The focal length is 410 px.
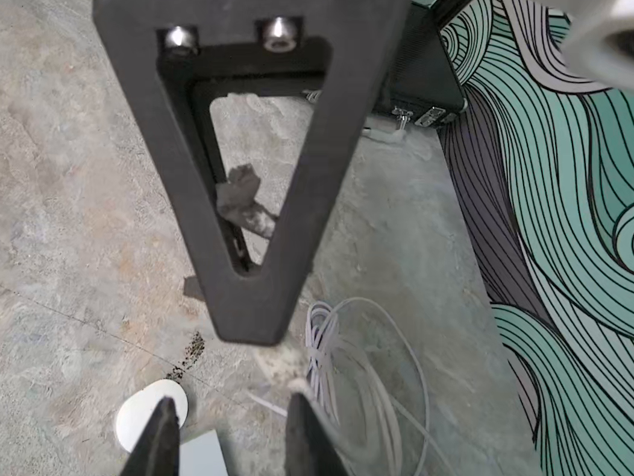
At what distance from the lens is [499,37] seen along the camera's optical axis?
65.9 cm

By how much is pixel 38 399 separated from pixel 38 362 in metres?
0.025

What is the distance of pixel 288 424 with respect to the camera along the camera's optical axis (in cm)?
9.7

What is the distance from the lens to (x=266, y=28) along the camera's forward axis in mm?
76

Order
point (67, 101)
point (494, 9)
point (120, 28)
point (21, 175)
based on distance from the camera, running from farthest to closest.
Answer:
point (494, 9), point (67, 101), point (21, 175), point (120, 28)

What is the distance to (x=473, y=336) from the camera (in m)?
0.615

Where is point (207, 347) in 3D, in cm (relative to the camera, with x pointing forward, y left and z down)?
(39.2, 10.7, 9.7)

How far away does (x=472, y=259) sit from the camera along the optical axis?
671 mm

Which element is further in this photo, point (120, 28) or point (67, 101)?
point (67, 101)

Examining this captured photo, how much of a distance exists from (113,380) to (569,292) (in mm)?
542

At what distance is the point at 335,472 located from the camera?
0.078 metres

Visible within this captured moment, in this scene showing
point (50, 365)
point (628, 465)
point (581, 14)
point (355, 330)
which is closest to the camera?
point (581, 14)

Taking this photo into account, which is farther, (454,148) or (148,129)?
(454,148)

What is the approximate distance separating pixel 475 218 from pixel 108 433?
0.565 meters

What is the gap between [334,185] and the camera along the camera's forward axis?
0.286ft

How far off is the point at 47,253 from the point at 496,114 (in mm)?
626

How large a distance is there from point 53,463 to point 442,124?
0.663 metres

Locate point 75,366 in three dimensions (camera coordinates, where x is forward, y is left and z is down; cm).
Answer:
(31.7, 20.1, 10.1)

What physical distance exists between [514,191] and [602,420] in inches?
10.35

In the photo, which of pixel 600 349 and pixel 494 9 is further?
pixel 494 9

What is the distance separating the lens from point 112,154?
38.6 cm

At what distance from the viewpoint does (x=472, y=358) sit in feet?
1.965

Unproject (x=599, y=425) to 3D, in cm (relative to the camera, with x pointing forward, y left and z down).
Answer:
(57.0, -30.4, 19.0)
